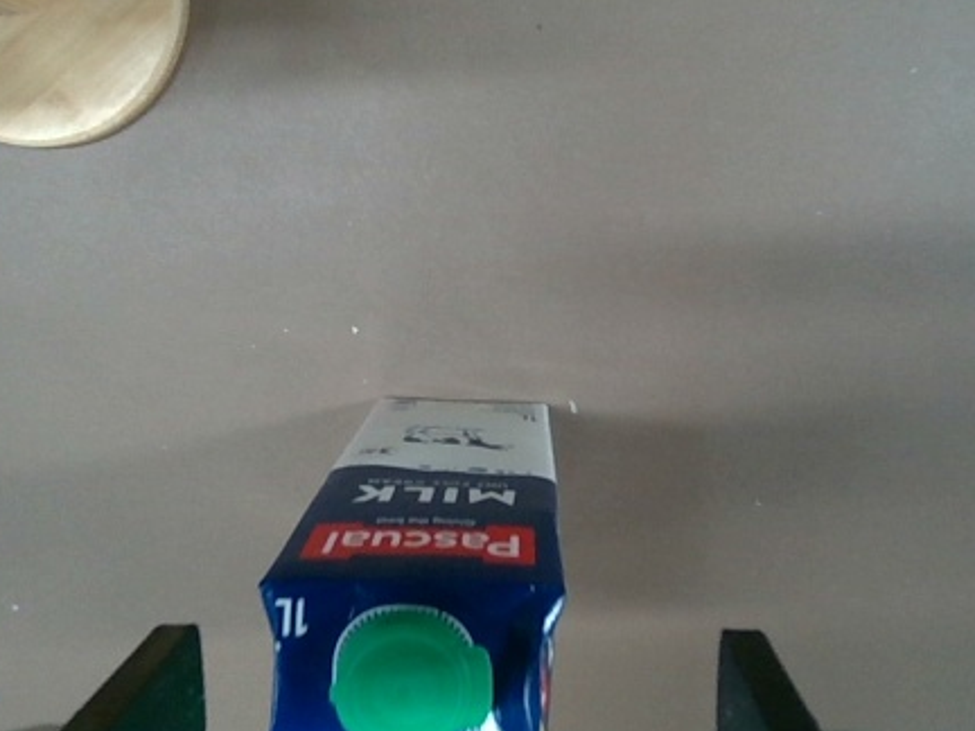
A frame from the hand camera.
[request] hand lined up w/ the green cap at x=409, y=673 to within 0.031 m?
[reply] yep
